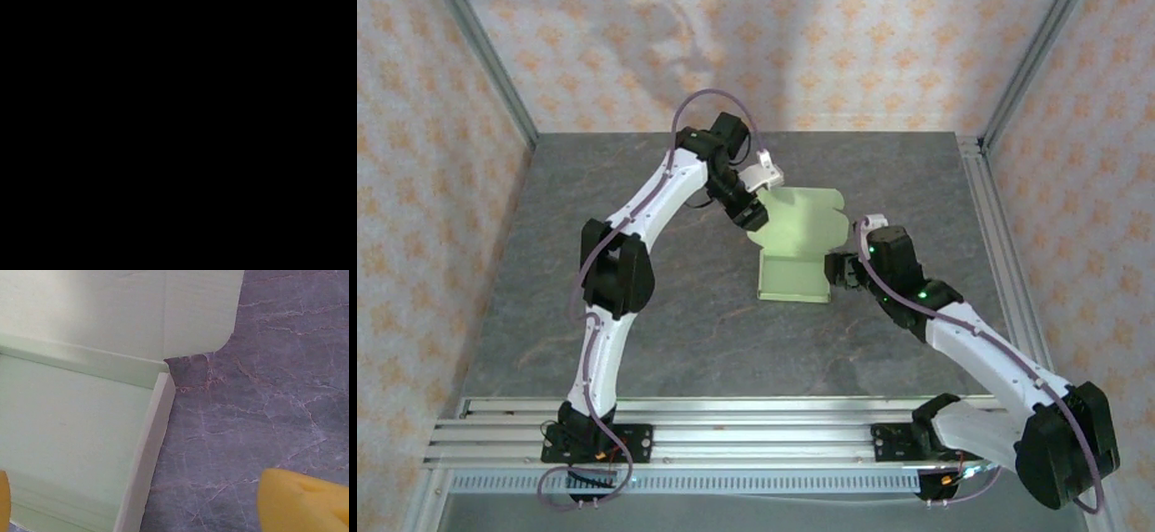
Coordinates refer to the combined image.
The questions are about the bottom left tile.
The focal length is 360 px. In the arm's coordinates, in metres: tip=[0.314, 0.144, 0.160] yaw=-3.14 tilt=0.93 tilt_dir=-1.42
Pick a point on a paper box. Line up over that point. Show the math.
Paper box: at (64, 437)
Going straight down, the gripper lands at: (179, 511)
Error right in the image ≈ -0.076 m
Error up in the image ≈ 0.048 m
Image right, in the arm's axes = (cos(yaw), sin(yaw)) = (cos(-3.14), sin(-3.14)) = (-1.000, -0.002)
Image up, in the arm's axes = (-sin(yaw), cos(yaw)) = (0.002, -1.000)
Move = error right · image right + error up · image up = -0.076 · (-1.000, -0.002) + 0.048 · (0.002, -1.000) = (0.076, -0.048) m
New position = tip + move = (0.314, 0.144) + (0.076, -0.048) = (0.390, 0.096) m
Distance to move = √(0.076² + (-0.048)²) = 0.090 m
Already lined up (within 0.02 m)? 0.090 ≥ 0.02, so no
